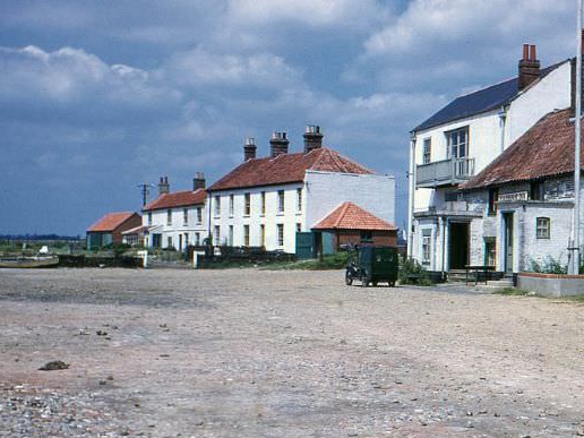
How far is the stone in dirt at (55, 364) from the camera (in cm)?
1043.8
